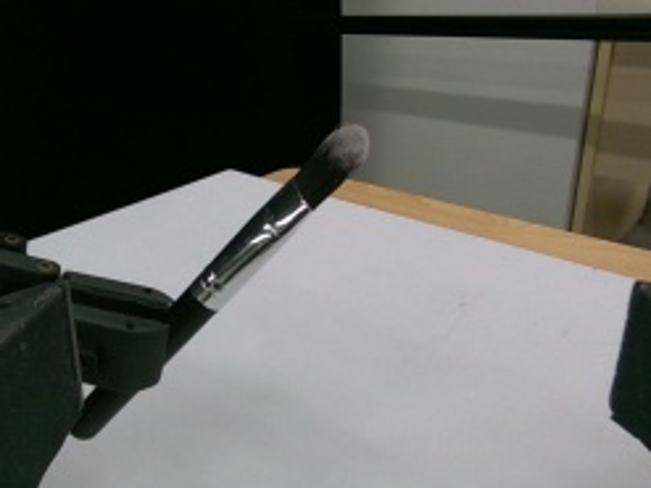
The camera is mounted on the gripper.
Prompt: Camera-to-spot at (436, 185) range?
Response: roughly 172.4 cm

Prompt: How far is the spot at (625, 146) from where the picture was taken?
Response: roughly 136.3 cm

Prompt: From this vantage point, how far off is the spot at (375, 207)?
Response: roughly 59.0 cm

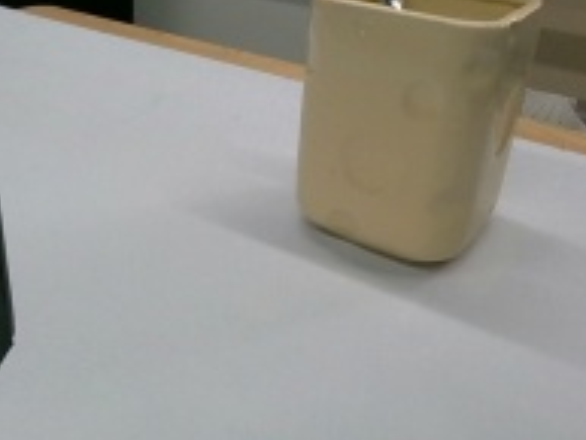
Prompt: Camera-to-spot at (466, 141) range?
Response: roughly 25.4 cm

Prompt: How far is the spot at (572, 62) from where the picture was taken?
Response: roughly 137.0 cm

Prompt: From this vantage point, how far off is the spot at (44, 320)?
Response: roughly 24.4 cm

